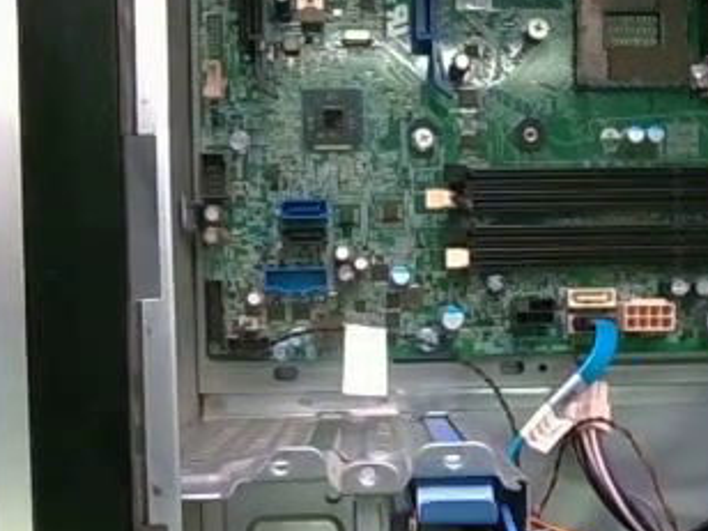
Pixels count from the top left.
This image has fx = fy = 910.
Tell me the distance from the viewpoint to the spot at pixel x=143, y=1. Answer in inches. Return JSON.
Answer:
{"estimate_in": 7.2}
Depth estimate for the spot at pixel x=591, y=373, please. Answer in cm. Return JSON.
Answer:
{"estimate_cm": 27.9}
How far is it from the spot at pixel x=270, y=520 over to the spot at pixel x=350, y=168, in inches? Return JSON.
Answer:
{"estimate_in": 5.3}
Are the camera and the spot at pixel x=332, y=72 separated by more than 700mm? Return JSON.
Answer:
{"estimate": false}
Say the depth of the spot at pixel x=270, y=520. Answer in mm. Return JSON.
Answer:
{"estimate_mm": 340}
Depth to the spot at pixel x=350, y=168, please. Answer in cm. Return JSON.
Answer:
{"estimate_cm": 33.1}
